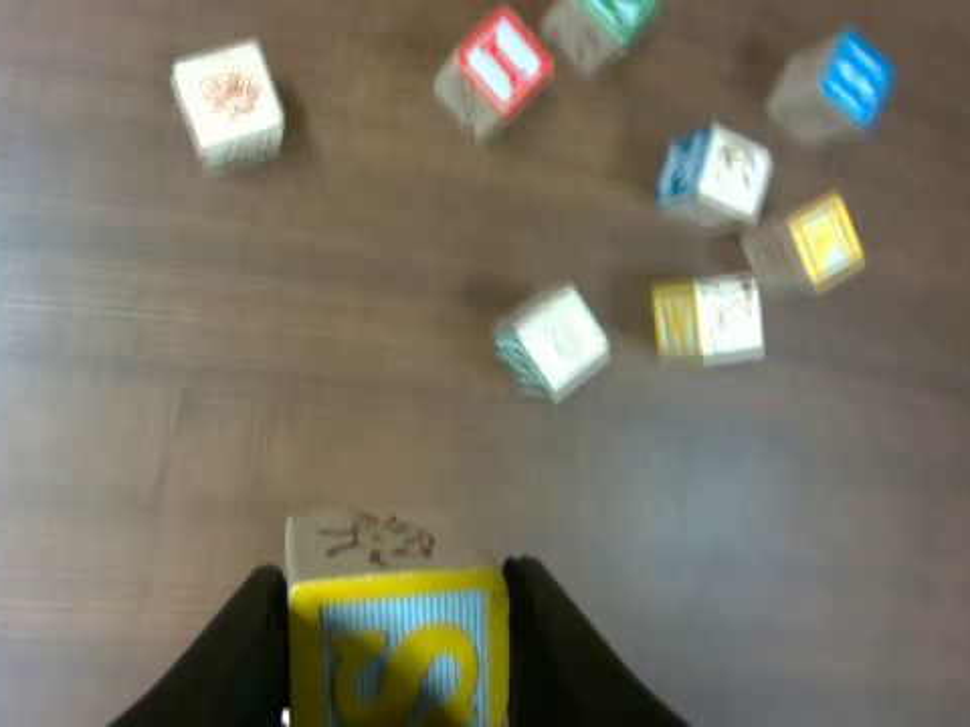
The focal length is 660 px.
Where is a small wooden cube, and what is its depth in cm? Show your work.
Location: (399, 592)
Opposite edges: (289, 619), (506, 619)
Apparent size = 506 - 289 = 217 px
True size ≈ 2.7 cm
Distance = focal length · true size / apparent size = 660 · 2.7 / 217 = 8.2 cm
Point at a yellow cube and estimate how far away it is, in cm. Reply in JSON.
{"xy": [708, 305], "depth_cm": 26.6}
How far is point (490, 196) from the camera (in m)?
0.278
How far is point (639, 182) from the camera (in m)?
0.292
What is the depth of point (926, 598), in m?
0.339
